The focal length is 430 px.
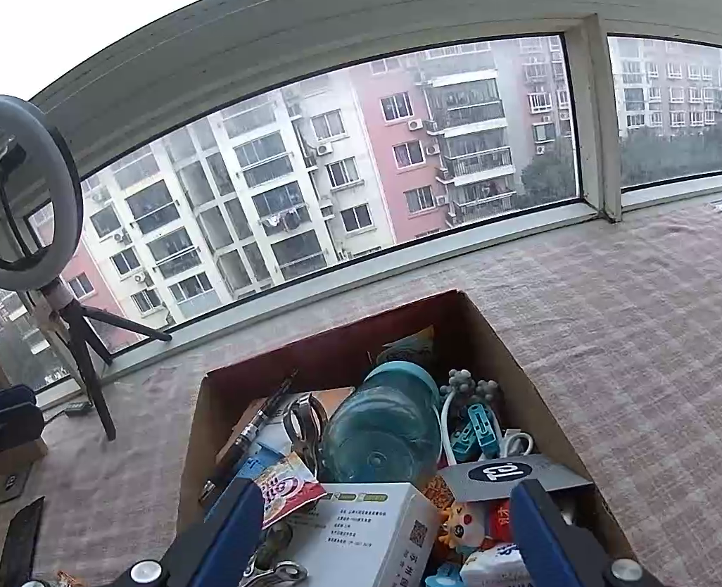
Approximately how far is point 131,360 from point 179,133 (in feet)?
1.180

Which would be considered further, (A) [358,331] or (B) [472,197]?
(B) [472,197]

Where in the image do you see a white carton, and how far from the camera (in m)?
[342,570], 0.190 m

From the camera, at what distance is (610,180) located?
587 mm

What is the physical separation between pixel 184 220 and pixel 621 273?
604mm

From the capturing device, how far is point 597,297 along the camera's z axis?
46.2 centimetres

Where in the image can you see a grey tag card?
[511, 473]

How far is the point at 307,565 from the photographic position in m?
0.207

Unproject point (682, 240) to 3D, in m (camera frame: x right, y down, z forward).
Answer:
(0.478, -0.104, 0.522)

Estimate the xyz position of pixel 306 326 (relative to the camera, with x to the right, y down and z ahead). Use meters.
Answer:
(-0.073, 0.044, 0.581)

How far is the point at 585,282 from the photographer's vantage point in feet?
1.615

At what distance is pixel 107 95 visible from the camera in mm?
418

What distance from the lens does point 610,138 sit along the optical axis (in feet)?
1.818

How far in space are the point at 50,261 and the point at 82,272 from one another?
201mm

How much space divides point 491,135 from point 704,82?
503 millimetres

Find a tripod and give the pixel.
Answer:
(4,197)

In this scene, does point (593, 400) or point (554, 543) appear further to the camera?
point (593, 400)

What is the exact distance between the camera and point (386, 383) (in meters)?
0.296

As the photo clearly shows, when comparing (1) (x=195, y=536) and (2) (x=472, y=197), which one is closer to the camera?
(1) (x=195, y=536)

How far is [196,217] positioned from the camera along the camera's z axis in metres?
0.593

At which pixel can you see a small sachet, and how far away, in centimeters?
[67,581], 29.8 centimeters
